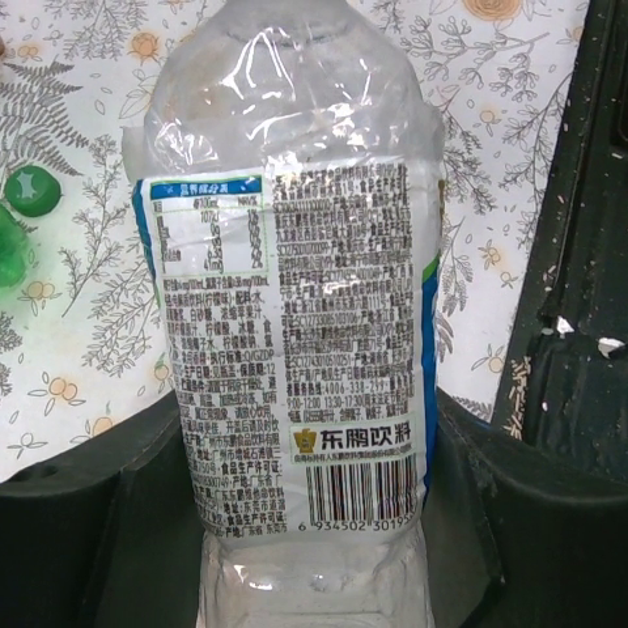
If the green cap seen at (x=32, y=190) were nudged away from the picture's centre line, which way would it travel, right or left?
Left

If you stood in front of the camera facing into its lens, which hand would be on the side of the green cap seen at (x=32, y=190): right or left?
Right

